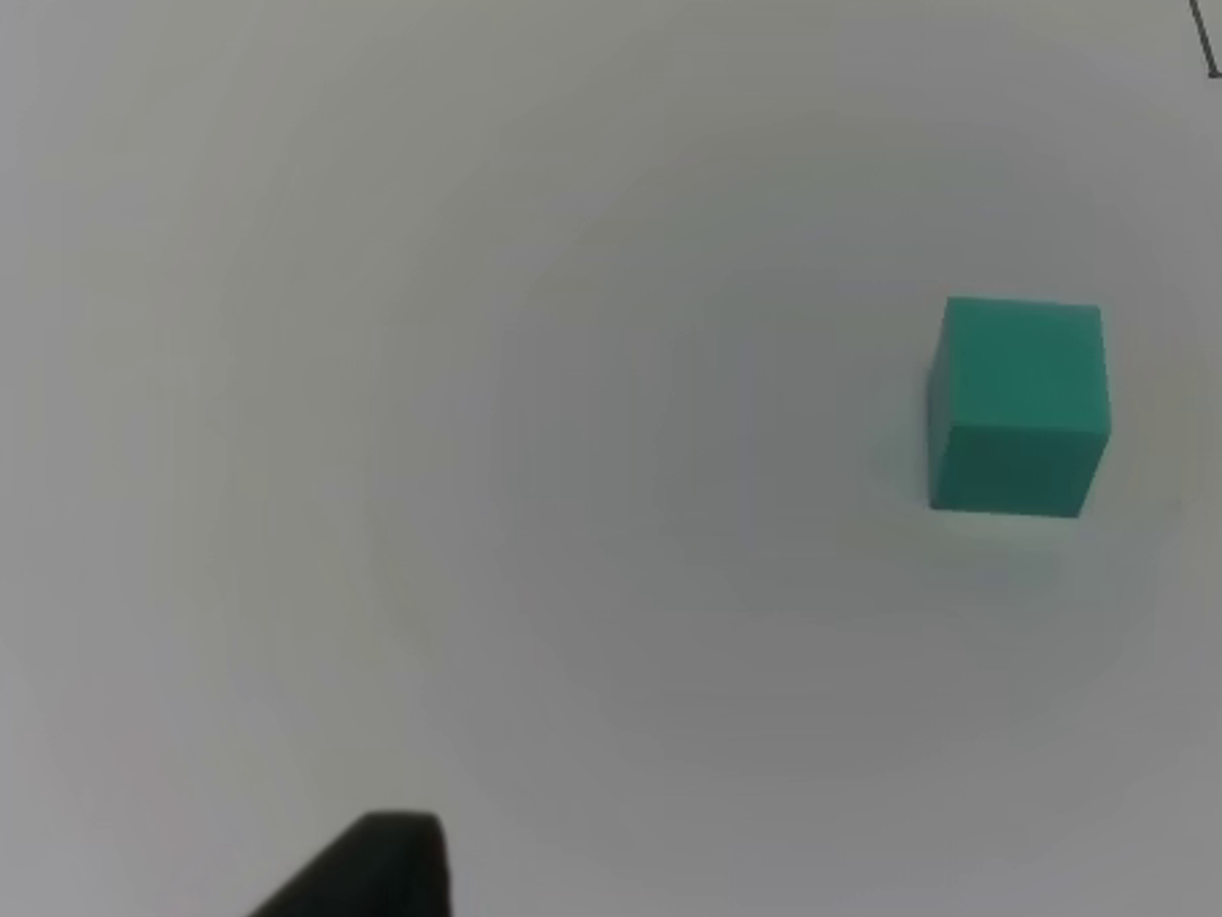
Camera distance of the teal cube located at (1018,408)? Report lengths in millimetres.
The estimated depth of the teal cube located at (1018,408) from the camera is 392 mm.
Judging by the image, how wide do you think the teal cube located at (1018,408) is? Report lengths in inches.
The real-world width of the teal cube located at (1018,408) is close to 1.8 in.
